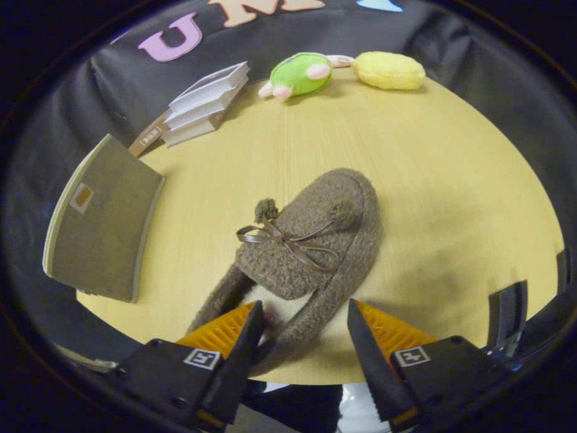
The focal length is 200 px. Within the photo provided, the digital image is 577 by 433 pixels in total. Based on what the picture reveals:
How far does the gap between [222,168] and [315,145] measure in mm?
157

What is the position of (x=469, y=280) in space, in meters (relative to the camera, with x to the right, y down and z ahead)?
(0.181, 0.072, 0.135)

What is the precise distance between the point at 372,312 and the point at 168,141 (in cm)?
55.9

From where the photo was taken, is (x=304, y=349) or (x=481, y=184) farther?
(x=481, y=184)

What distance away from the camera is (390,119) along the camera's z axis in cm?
27.0

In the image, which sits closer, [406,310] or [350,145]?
[406,310]

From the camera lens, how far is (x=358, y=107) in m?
0.31

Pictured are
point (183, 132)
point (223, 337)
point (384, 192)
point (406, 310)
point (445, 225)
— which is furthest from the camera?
point (183, 132)

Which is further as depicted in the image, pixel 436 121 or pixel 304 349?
pixel 436 121

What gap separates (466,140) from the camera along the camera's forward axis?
0.696 ft

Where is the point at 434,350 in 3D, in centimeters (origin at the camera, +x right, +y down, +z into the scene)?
(6.5, 7.0, 5.4)

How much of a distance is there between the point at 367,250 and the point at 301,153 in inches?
7.52

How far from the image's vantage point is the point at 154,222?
1.023 feet

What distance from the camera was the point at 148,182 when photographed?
0.32 m

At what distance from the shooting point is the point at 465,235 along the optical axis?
0.520ft

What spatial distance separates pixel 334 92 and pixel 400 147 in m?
0.24

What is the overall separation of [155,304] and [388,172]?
0.38 m

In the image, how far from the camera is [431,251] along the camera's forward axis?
16.5 cm

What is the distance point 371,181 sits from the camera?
0.742ft

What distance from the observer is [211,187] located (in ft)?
1.00

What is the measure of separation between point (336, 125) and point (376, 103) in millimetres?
113

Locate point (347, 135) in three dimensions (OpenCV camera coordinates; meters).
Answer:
(0.085, -0.140, 0.274)

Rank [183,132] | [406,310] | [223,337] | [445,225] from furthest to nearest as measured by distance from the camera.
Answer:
[183,132] → [445,225] → [406,310] → [223,337]
